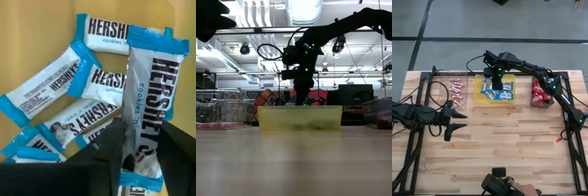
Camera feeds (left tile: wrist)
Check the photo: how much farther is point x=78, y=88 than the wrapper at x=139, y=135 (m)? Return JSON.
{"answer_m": 0.060}
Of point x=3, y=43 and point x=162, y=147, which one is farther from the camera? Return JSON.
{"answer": "point x=3, y=43"}
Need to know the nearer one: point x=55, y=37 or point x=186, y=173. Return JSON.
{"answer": "point x=186, y=173"}
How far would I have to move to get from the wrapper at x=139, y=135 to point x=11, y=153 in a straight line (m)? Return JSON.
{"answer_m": 0.120}
